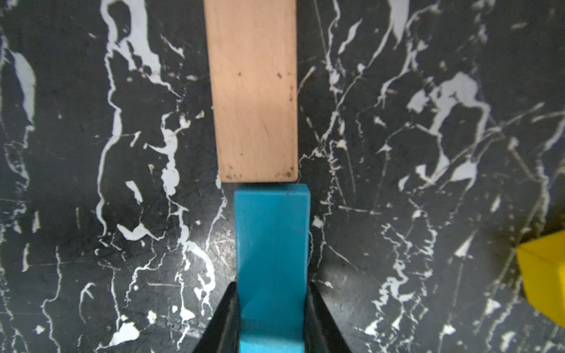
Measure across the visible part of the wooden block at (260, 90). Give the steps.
True span ≈ 2.9 cm
Edge pixels: (212, 91), (296, 90)
Apparent span = √((296 − 212)² + (91 − 90)²) = 84 px
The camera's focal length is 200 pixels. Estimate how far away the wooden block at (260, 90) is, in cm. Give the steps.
Distance from the camera = focal length × true span ÷ apparent span = 200 × 2.9 ÷ 84 = 6.9 cm
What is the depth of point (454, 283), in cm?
9.2
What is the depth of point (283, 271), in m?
0.076
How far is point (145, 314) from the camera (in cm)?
10.8
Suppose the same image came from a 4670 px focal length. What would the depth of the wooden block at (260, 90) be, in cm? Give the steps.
Distance from the camera = focal length × true span ÷ apparent span = 4670 × 2.9 ÷ 84 = 161.2 cm
